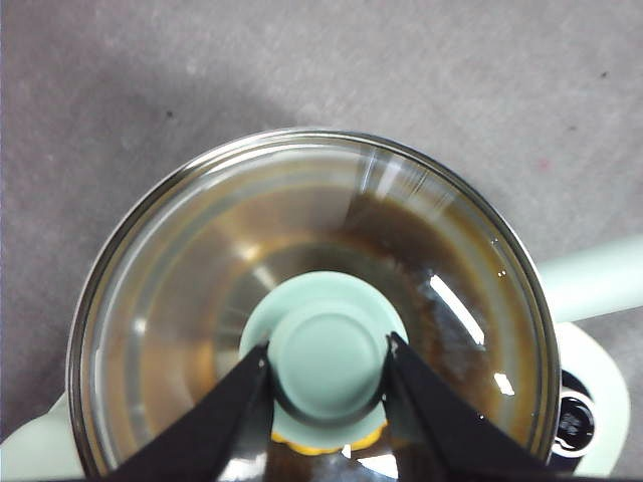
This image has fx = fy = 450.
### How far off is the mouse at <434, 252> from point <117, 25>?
Not visible.

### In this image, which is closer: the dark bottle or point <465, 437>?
Not in frame.

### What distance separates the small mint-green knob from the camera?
~10.7 cm.

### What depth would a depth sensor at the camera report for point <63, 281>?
~30.5 cm.

